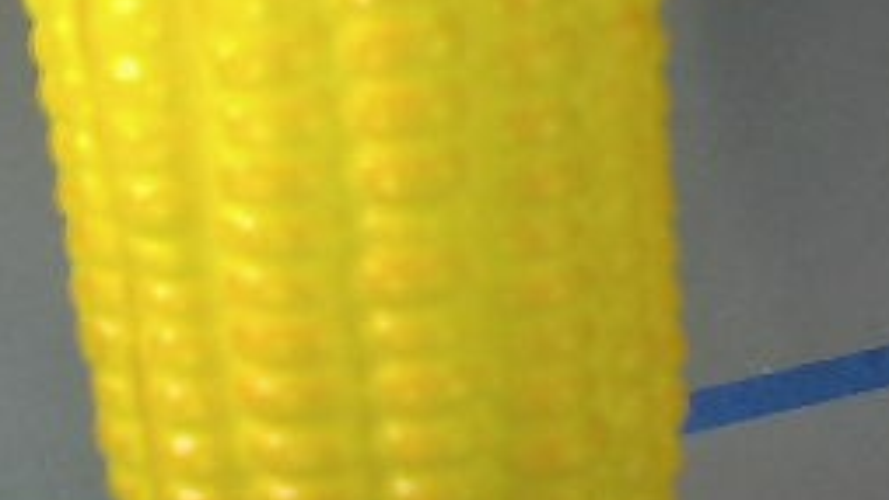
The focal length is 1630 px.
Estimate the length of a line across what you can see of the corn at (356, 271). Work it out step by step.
Physical span ≈ 4.9 cm
Opposite edges: (76, 296), (673, 243)
Span in pixels = sqrt((673 - 76)^2 + (296 - 243)^2) = 599 px
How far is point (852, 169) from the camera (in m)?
0.38
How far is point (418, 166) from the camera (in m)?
0.12
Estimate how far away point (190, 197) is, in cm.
12.4
